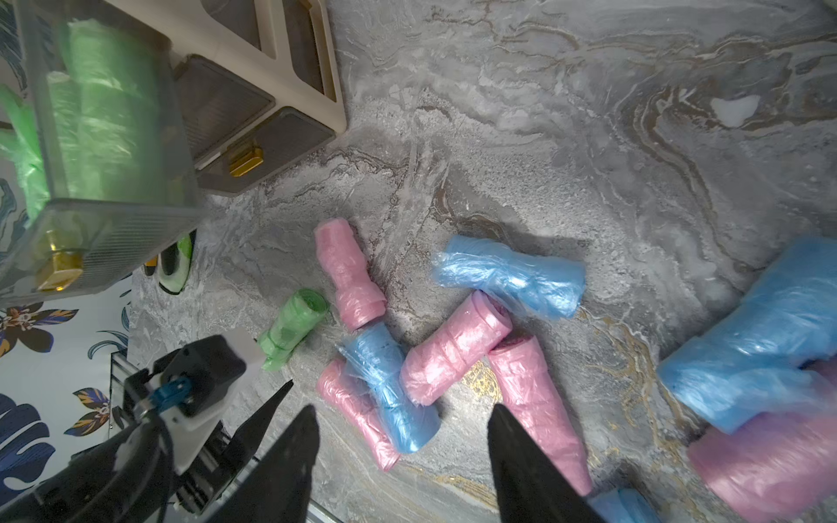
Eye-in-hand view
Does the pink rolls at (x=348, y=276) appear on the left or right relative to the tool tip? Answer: left
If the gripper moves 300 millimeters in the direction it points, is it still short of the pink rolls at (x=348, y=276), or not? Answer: no
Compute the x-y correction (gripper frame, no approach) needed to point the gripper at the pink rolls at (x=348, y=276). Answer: left by 57 millimeters; down by 53 millimeters
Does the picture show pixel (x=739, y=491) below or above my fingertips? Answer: below
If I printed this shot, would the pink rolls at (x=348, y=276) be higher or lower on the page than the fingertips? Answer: higher
